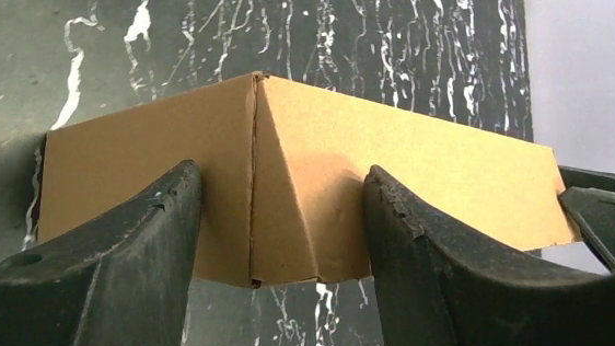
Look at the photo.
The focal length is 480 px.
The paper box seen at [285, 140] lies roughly 2.0 centimetres from the fingertips.
